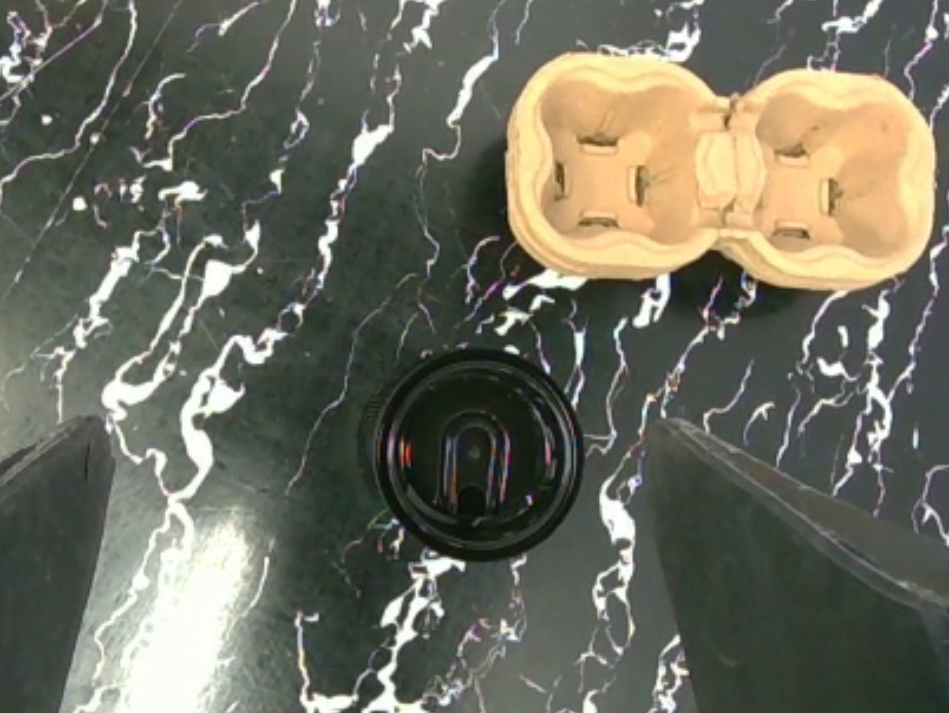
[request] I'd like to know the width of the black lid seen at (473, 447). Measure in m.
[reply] Approx. 0.085 m.
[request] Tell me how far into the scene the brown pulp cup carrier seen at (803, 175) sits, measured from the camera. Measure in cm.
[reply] Approx. 49.9 cm.
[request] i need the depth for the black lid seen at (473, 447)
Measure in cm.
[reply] Approx. 40.5 cm.
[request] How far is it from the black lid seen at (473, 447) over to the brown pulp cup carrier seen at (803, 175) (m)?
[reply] Approx. 0.249 m.
